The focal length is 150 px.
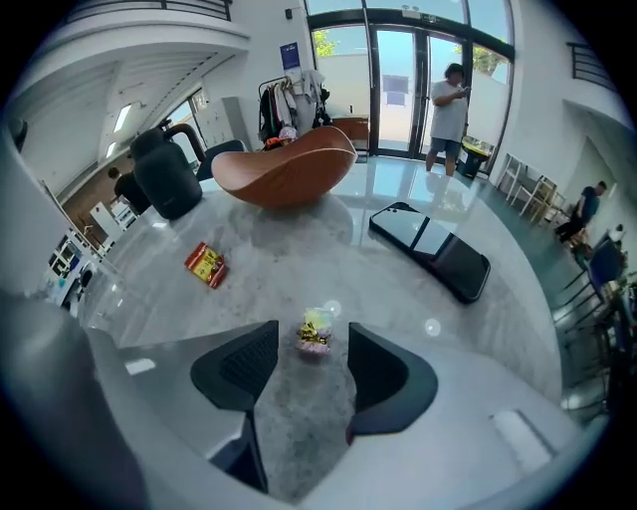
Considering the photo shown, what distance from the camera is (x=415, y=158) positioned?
7.380 feet

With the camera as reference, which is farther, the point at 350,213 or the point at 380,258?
the point at 350,213

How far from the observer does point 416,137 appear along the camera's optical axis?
1.978 meters

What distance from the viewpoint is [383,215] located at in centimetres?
19.3

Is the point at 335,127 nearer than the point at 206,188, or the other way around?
the point at 206,188

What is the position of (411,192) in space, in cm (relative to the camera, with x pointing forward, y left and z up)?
(24.9, -18.2, 10.9)

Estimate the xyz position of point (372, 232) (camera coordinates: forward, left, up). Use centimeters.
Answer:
(18.6, -7.3, 2.3)

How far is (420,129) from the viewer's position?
185.8cm

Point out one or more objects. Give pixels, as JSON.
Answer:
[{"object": "glossy phone", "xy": [430, 249]}, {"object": "candy", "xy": [315, 335]}, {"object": "flat red packet", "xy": [206, 264]}]

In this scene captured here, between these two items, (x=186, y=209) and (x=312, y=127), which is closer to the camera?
(x=186, y=209)

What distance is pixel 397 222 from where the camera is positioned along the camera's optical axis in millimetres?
183

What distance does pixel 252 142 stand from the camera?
8.552 feet

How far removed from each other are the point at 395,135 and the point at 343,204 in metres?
3.026

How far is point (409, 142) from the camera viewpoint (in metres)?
2.093

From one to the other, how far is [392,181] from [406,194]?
0.054 m

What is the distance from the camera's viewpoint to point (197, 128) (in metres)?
2.649

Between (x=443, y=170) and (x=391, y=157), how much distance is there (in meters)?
0.957

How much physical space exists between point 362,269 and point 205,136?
154.14 inches
